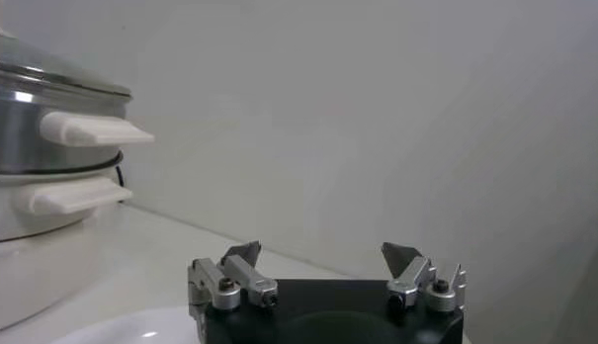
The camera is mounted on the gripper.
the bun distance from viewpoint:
No bun in this image.
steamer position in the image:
(36,123)
